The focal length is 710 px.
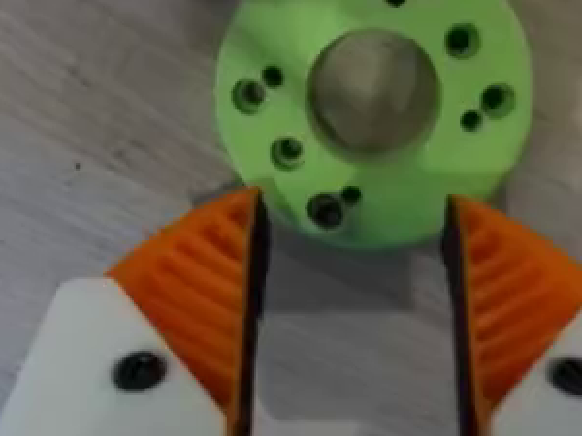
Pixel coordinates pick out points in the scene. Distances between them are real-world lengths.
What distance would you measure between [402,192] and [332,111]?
34mm

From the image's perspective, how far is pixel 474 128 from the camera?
0.647 feet

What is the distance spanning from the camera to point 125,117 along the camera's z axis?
227 mm

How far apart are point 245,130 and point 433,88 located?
0.057 metres

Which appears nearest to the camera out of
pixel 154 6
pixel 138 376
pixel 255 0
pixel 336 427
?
pixel 138 376

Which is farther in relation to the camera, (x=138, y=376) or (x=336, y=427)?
(x=336, y=427)

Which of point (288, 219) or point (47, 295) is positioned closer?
point (288, 219)

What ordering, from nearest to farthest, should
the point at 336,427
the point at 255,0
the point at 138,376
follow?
the point at 138,376
the point at 255,0
the point at 336,427

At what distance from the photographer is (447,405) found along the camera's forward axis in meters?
0.234

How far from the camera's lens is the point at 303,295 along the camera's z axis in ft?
0.763

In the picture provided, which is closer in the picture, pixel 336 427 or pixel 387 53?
pixel 387 53

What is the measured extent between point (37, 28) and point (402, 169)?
12.1 centimetres

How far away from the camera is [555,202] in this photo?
21.6 cm

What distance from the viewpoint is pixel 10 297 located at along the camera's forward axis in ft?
0.804

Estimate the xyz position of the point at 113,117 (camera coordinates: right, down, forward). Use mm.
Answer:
(-56, -32, 227)

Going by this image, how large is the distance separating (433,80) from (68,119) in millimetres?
115

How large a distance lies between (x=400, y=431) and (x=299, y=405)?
0.114 feet

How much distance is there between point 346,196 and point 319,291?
0.039 m

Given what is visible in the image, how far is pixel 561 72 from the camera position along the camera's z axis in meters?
0.208

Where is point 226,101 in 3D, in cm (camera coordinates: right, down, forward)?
(-1.8, -3.3, 20.3)

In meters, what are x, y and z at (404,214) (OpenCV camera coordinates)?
(0.033, -0.001, 0.203)

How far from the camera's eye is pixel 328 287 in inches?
9.09

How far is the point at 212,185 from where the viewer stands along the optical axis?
228 millimetres
